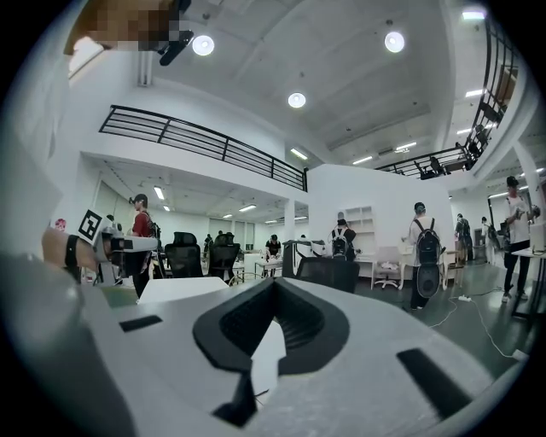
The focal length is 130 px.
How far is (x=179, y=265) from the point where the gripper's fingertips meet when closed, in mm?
1605

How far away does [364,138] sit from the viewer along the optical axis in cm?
515.8

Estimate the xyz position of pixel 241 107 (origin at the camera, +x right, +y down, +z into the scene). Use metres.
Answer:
(-1.079, -3.560, 3.475)

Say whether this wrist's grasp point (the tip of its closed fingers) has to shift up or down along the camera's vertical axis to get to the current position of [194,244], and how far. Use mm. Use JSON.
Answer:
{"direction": "down", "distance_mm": 347}

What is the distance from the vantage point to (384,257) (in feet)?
7.86

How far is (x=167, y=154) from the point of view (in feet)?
6.70

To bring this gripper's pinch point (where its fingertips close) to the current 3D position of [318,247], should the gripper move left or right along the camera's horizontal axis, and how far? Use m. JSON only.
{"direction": "right", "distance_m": 1.254}

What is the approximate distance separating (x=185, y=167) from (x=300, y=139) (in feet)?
15.41

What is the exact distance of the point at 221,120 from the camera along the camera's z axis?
323.8 cm

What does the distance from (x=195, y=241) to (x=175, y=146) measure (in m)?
2.43

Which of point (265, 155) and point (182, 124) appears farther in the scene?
point (265, 155)

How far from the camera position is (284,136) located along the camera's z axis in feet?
15.42

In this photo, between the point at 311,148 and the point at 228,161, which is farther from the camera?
the point at 311,148

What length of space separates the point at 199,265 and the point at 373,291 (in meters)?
3.28

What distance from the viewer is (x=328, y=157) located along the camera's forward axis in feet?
21.11

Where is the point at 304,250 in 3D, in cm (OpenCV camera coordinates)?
(74.8, 88.9, 302.0)

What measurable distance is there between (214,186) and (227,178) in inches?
31.26

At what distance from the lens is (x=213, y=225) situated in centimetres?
695.6

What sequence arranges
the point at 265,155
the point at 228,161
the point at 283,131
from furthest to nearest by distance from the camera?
the point at 283,131
the point at 265,155
the point at 228,161

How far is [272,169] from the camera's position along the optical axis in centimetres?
401.5

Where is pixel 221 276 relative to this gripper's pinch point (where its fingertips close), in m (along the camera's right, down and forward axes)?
(-0.730, 0.824, 1.504)

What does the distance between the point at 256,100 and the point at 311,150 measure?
3.21m

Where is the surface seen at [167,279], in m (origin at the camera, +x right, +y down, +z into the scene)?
(-0.914, 0.561, 0.842)

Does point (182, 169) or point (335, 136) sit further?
point (335, 136)

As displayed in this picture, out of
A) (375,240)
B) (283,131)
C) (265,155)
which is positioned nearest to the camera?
(375,240)

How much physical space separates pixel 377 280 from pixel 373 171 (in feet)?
9.53

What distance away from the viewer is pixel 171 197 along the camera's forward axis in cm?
415.0
